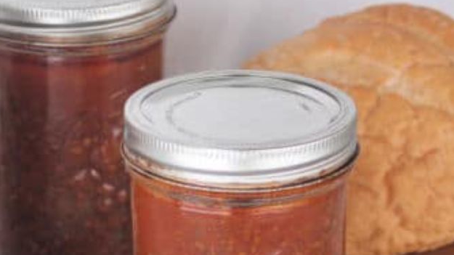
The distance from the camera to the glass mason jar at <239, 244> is 93 cm.
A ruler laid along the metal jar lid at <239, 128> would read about 9 cm.
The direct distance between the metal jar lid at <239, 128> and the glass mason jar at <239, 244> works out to 5 cm.
